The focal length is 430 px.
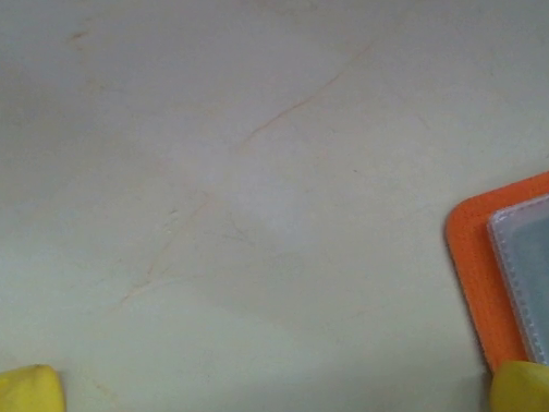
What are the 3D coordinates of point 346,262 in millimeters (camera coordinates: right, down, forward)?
(16, 13, 97)

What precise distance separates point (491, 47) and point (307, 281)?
70 mm

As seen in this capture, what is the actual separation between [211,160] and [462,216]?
2.30 inches

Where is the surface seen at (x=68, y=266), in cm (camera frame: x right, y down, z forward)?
(-4.6, 1.3, 9.3)

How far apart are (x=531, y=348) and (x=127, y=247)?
94 millimetres

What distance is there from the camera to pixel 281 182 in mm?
97

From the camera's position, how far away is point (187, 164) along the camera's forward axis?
9.6cm

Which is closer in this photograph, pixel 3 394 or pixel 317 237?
pixel 3 394

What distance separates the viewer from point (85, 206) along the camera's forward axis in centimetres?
9.4

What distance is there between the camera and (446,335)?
0.319 ft

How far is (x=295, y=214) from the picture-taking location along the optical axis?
97 millimetres

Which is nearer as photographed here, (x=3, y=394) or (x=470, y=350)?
(x=3, y=394)

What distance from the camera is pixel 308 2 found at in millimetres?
100

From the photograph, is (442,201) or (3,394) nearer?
(3,394)

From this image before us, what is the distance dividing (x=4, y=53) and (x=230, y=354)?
0.084 m

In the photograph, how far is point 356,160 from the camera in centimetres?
9.9

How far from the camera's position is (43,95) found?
0.312ft

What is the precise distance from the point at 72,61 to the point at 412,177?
8.1 centimetres

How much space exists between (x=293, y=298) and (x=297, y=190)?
0.080 ft

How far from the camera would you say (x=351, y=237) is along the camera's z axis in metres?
0.097

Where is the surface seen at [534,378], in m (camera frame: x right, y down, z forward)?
(0.049, 0.033, 0.079)
